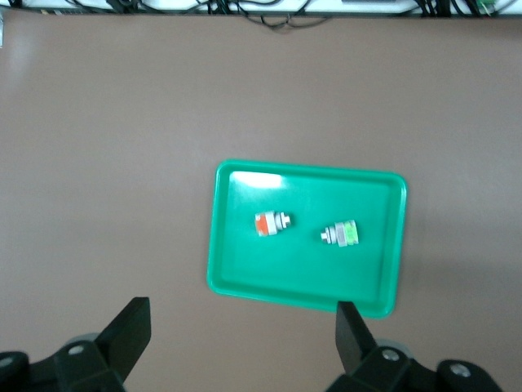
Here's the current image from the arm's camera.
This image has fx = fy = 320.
How long is a straight line from the fingertips to the green tray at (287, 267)?
1) 10.7 cm
2) 43.6 cm
3) 27.3 cm
4) 17.1 cm
2
